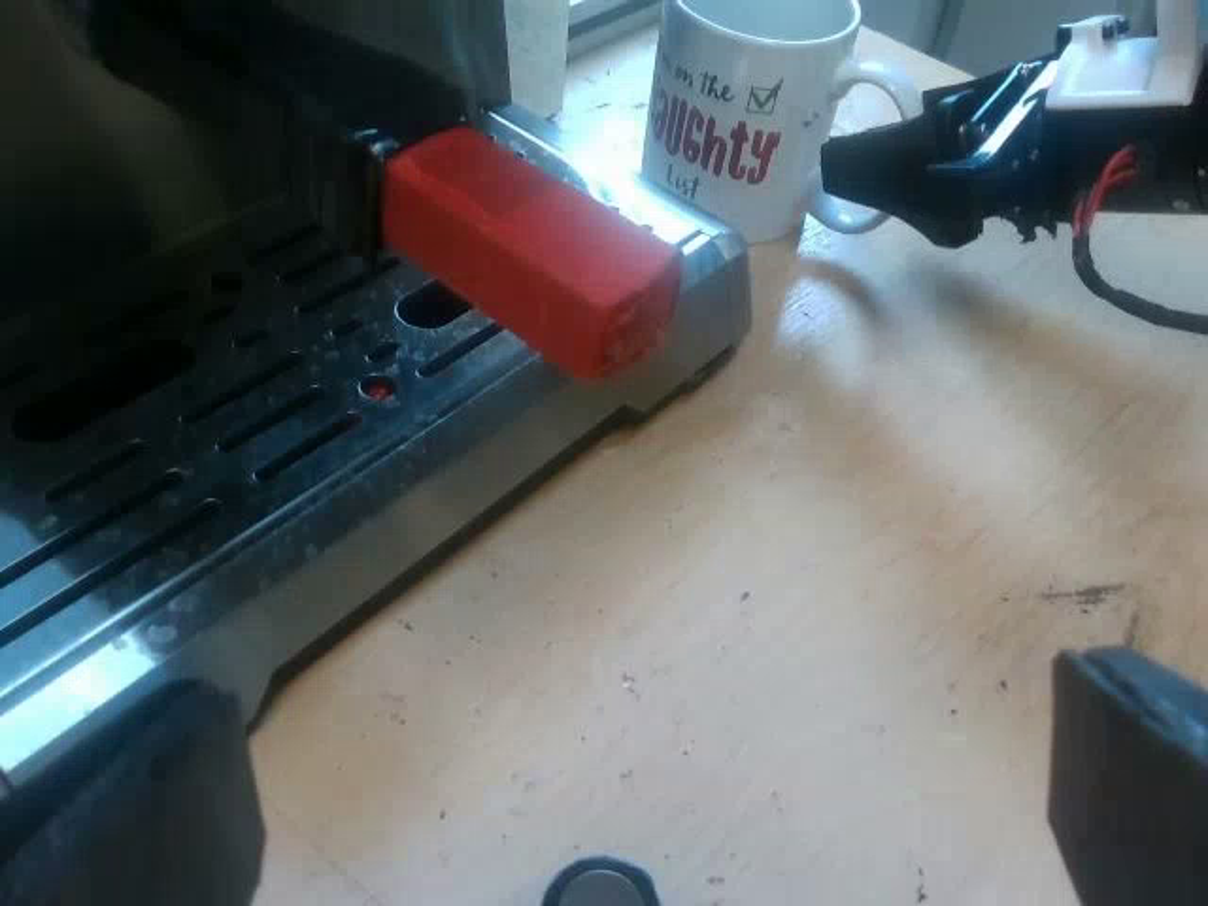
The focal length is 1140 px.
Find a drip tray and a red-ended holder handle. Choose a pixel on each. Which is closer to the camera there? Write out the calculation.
Drip tray: pixel (250, 442), depth: about 31.6 cm
Red-ended holder handle: pixel (580, 282), depth: about 16.4 cm
Depths: 16.4 < 31.6
Closer: red-ended holder handle
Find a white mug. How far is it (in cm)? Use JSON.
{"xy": [752, 74], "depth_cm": 44.6}
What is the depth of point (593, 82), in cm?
57.9
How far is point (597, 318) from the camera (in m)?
0.163
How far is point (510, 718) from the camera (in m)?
0.330
